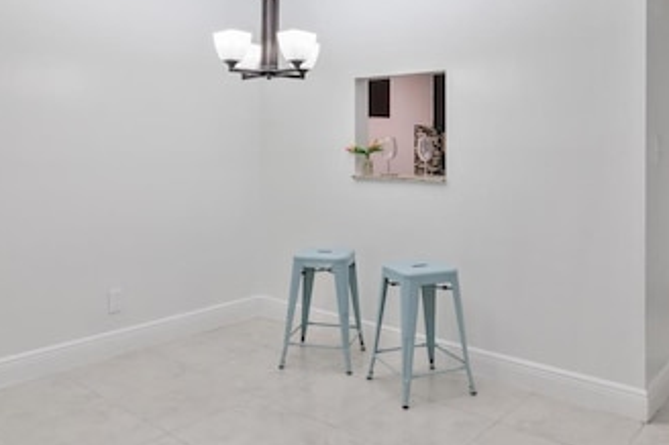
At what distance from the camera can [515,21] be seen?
9.74 feet

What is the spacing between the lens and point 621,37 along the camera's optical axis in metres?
2.66

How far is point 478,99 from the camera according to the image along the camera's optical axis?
3153 mm

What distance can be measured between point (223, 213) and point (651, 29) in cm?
273

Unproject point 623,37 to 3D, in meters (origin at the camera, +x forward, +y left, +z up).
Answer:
(2.65, -1.28, 0.82)

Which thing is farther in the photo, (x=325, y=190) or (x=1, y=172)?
(x=325, y=190)

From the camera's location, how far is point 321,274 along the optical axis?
4.05 m

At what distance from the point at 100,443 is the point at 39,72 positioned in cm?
186

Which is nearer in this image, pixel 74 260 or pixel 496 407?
pixel 496 407

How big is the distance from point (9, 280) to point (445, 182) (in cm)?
228

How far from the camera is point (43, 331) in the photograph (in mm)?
3346

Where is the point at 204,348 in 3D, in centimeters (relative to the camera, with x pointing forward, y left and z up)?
(375, 76, -72)

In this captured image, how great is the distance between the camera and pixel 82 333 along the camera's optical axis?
11.5ft

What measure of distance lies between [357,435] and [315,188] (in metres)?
1.77

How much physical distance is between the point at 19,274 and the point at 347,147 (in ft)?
6.26

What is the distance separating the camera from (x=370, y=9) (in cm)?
359

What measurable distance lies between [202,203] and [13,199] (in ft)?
3.81

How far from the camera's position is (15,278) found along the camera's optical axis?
3.21m

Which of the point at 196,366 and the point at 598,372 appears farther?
the point at 196,366

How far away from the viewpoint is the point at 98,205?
3500mm

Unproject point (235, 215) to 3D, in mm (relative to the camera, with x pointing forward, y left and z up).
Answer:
(4228, 665, 62)
